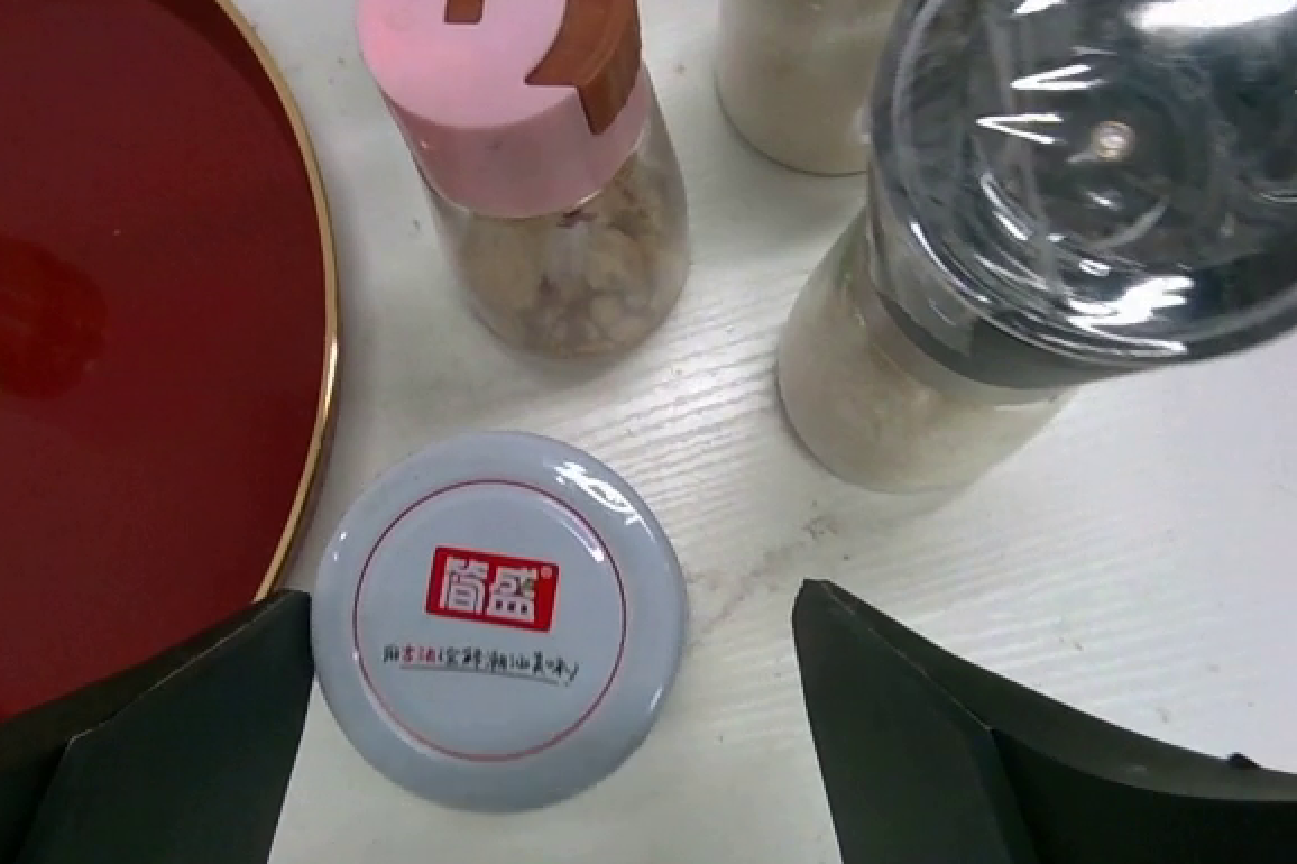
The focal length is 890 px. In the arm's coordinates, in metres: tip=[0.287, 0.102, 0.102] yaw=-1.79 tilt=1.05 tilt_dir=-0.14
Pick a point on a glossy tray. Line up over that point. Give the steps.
Glossy tray: pixel (102, 310)
Where the gripper would land: (553, 606)
Error right in the picture ~ -0.149 m
Error up in the picture ~ 0.094 m
Picture right, in the arm's axes = (cos(yaw), sin(yaw)) = (cos(-1.79), sin(-1.79)) = (-0.217, -0.976)
Picture up, in the arm's axes = (-sin(yaw), cos(yaw)) = (0.976, -0.217)
Move = error right * picture right + error up * picture up = -0.149 * (-0.217, -0.976) + 0.094 * (0.976, -0.217) = (0.124, 0.125) m
New position = tip + move = (0.287, 0.102) + (0.124, 0.125) = (0.411, 0.227) m
Length of the move = sqrt(0.124**2 + 0.125**2) = 0.176 m
Lined up to begin with (within 0.02 m)? 0.176 >= 0.02, so no
